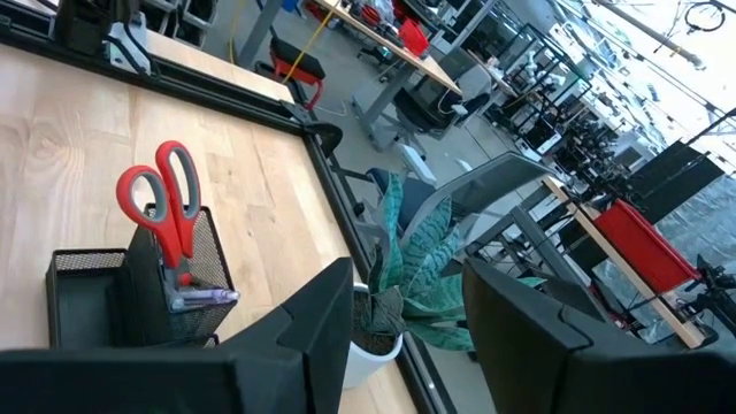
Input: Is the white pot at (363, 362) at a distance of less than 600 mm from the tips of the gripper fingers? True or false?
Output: true
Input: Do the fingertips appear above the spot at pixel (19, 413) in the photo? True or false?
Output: true
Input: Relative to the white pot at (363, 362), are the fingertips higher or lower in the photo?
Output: higher
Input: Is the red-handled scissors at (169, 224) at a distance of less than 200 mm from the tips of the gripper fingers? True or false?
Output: false
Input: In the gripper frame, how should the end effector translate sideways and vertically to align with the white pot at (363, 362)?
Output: left: 17 mm, then down: 227 mm
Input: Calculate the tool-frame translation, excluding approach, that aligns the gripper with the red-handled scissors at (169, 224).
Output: left: 170 mm, then down: 59 mm
